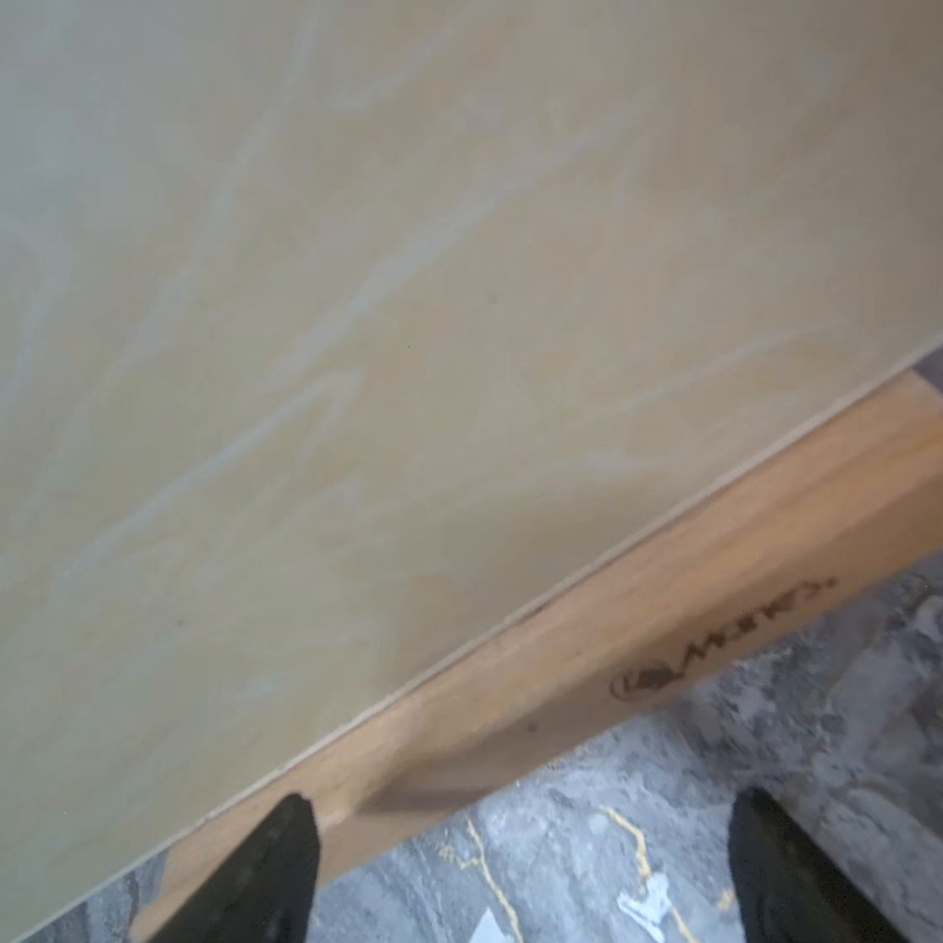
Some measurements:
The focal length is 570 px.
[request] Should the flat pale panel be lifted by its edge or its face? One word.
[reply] Edge
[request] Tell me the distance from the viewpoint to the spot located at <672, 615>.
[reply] 0.084 m
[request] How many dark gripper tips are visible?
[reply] There are two dark gripper tips visible.
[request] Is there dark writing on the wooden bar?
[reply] Yes, there is.
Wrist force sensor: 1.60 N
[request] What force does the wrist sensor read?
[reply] The wrist sensor reads 1.60 N.
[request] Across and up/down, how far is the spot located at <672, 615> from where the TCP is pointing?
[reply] Right 0.020 m, up 0.036 m
